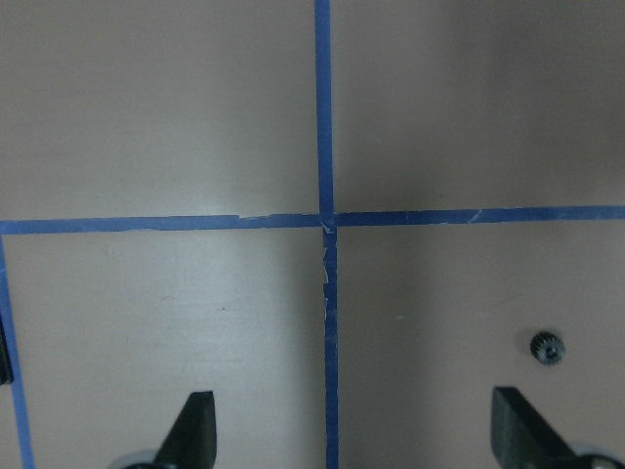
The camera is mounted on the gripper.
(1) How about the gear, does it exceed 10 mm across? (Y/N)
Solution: Y.
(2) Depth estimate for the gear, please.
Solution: 336 mm.
